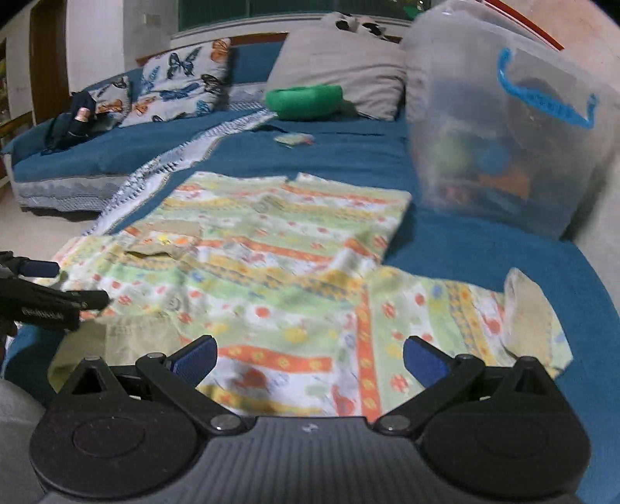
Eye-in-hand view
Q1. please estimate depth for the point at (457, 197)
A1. ~33.2 cm.

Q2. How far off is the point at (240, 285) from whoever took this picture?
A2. ~23.3 cm.

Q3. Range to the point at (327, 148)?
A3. ~52.6 cm.

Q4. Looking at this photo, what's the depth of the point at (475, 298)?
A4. ~21.5 cm.

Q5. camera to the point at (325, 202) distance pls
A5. ~34.5 cm.

